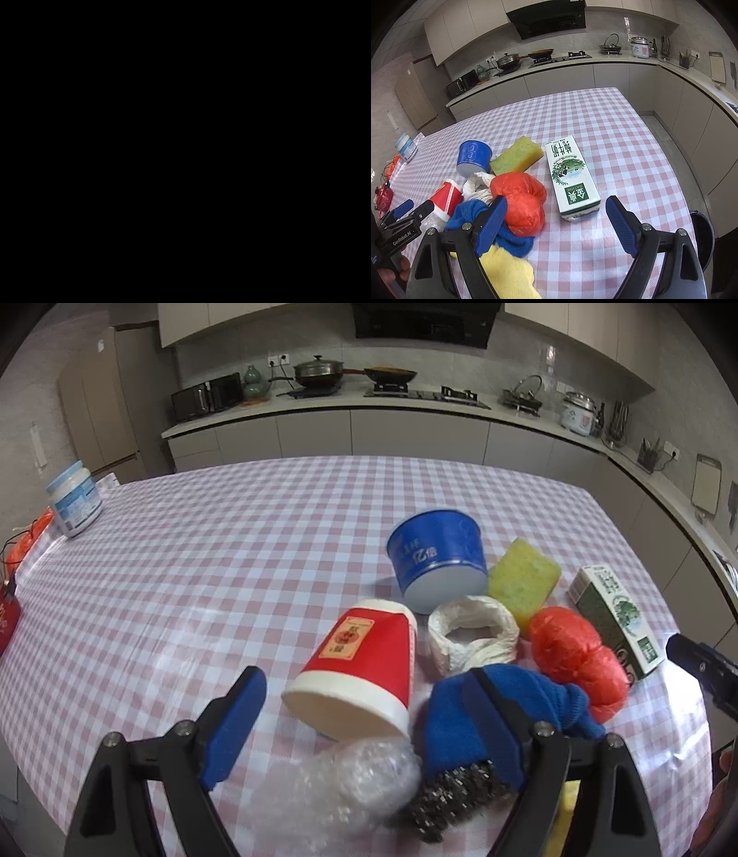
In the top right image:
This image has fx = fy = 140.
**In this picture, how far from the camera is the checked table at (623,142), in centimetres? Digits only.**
26.1

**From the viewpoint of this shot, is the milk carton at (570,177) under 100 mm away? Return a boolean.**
False

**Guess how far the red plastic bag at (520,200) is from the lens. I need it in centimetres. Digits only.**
17.5

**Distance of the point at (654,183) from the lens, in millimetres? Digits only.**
188

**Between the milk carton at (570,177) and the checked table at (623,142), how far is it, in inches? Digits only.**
5.8

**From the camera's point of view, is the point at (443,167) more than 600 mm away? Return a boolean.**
False

